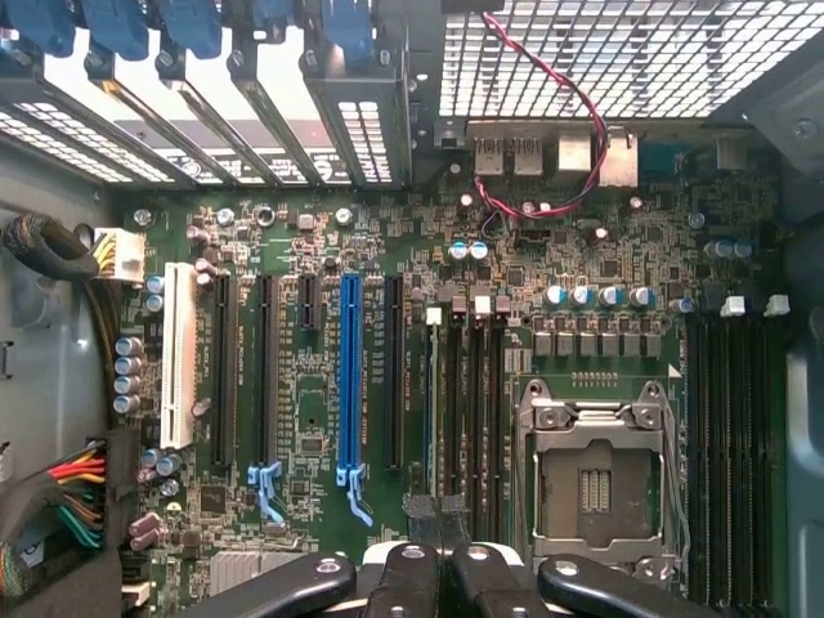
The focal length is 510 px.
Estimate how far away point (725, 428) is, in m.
0.24
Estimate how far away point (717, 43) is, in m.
0.15
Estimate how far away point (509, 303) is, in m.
0.23
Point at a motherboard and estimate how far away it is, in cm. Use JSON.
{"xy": [381, 348], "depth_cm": 24.6}
